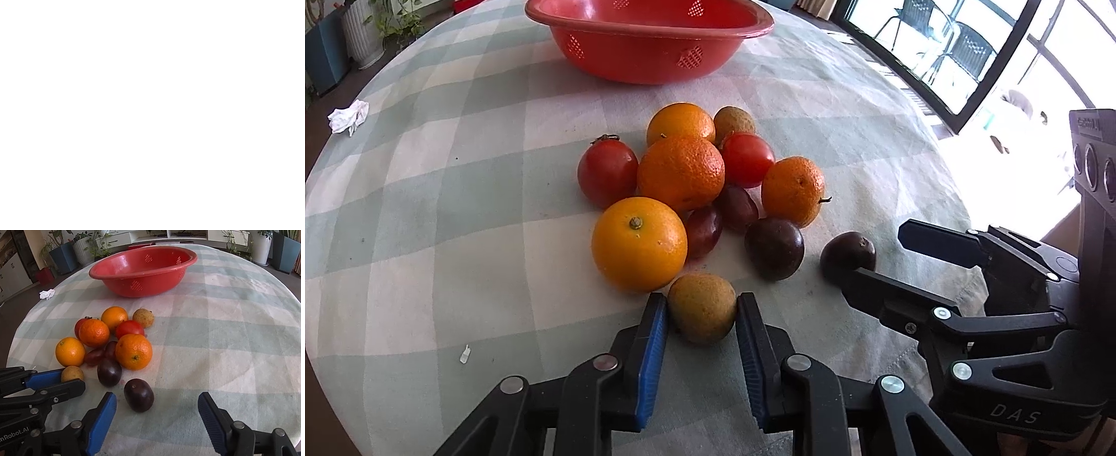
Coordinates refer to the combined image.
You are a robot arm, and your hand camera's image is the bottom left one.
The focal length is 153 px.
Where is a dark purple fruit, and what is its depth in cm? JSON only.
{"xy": [138, 394], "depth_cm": 12.3}
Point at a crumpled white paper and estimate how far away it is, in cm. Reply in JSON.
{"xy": [46, 294], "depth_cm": 32.4}
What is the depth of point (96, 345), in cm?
17.1
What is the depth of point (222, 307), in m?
0.210
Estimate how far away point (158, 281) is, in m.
0.201
